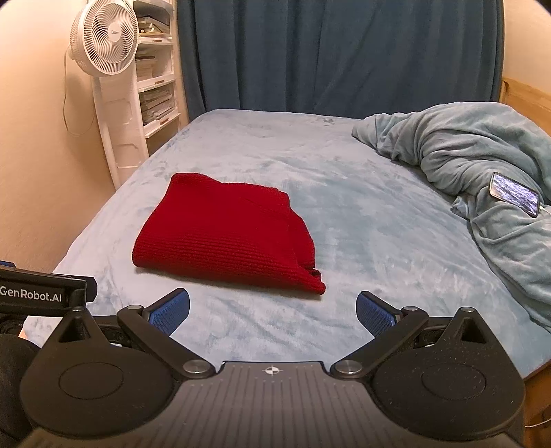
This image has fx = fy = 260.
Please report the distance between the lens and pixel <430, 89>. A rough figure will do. About 119cm from the camera.
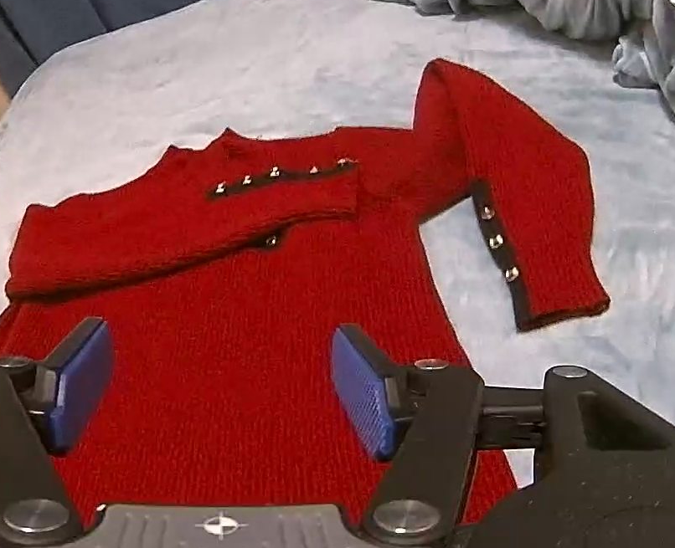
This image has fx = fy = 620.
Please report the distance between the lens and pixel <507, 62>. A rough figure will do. About 78cm from the camera.
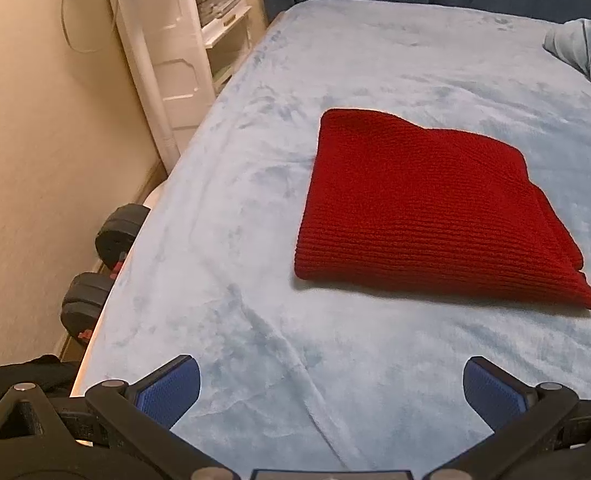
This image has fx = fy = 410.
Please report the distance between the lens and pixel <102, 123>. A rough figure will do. About 102cm from the camera.
